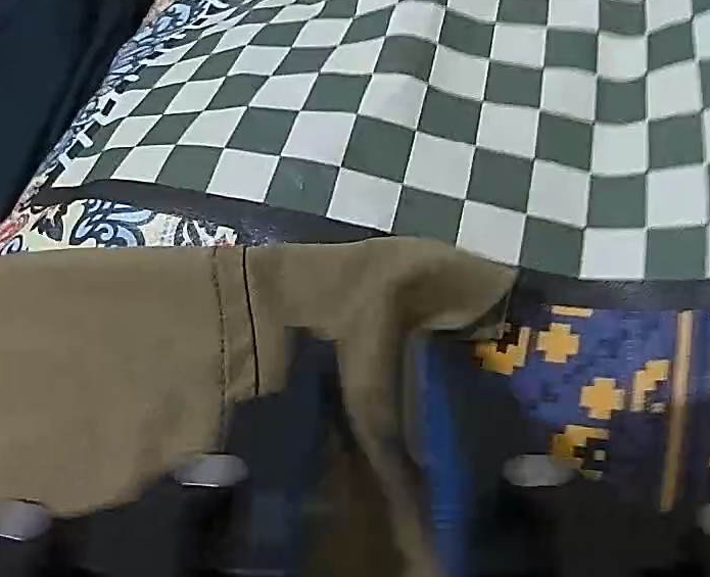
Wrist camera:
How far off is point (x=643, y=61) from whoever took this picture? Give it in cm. 15 centimetres.
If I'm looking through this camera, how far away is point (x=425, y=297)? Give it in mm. 124 millimetres.
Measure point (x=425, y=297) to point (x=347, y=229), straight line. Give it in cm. 3 centimetres.
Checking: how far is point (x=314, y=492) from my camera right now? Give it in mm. 81 millimetres.
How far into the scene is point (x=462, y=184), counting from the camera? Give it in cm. 15 centimetres.
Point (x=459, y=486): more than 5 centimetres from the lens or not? Yes.
